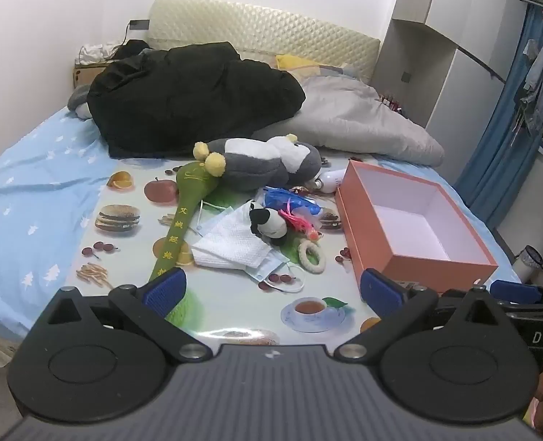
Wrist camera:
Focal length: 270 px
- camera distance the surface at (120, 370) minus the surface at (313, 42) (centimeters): -168.3
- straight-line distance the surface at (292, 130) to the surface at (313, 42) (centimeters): 143.4
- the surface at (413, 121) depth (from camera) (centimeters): 197.2
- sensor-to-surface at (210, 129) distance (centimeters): 69.7
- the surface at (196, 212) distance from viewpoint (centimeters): 56.3
